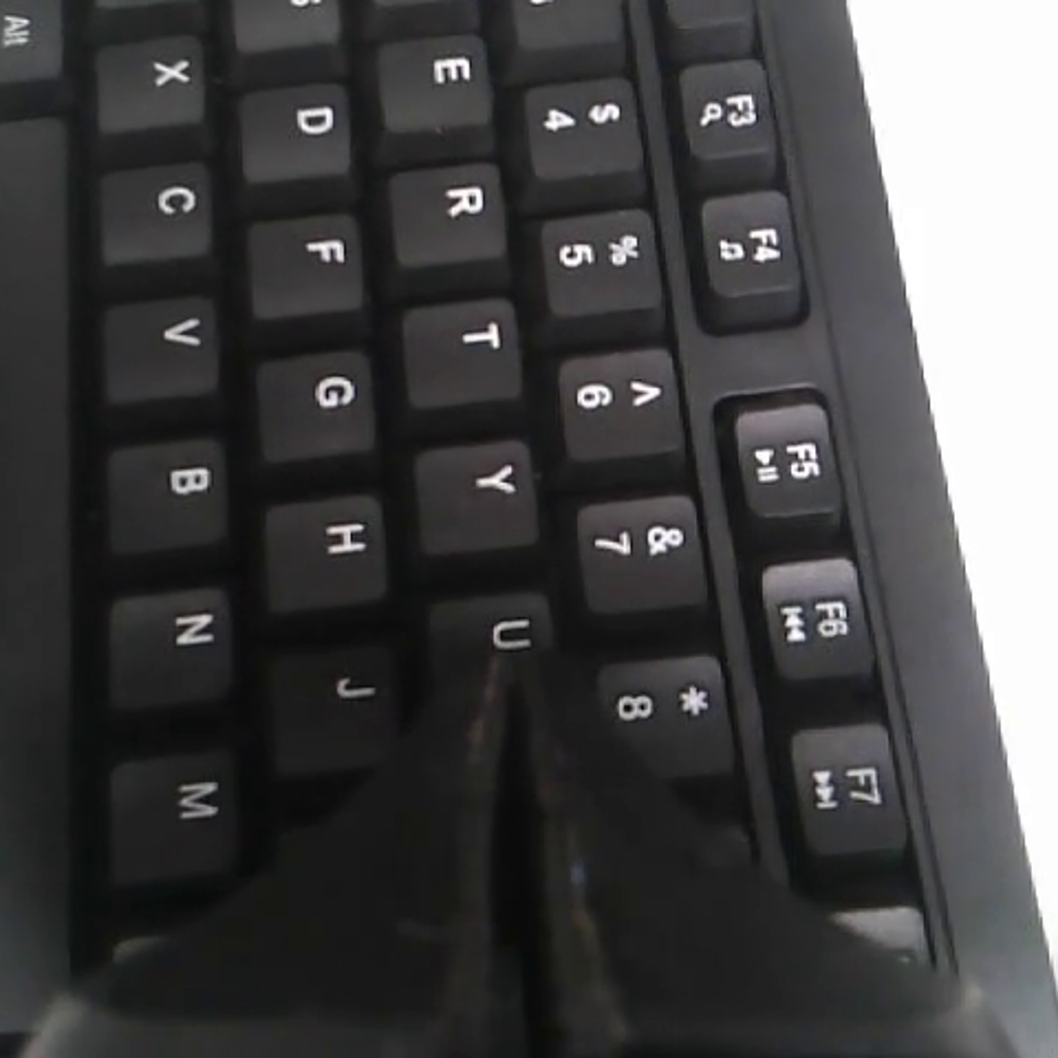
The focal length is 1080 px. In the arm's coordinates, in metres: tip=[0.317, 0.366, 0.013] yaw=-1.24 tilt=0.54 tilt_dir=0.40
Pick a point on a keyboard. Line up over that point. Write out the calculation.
Keyboard: at (303, 358)
Going straight down, the gripper lands at: (512, 786)
Gap right in the picture ~ -0.028 m
Gap up in the picture ~ 0.052 m
Picture right, in the arm's axes = (cos(yaw), sin(yaw)) = (cos(-1.24), sin(-1.24)) = (0.325, -0.946)
Picture up, in the arm's axes = (-sin(yaw), cos(yaw)) = (0.946, 0.325)
Move = gap right * picture right + gap up * picture up = -0.028 * (0.325, -0.946) + 0.052 * (0.946, 0.325) = (0.040, 0.043) m
Goal = tip + move = (0.317, 0.366) + (0.040, 0.043) = (0.357, 0.409) m
Length of the move = sqrt(0.040**2 + 0.043**2) = 0.059 m
Already lined up (within 0.02 m)? 0.059 >= 0.02, so no
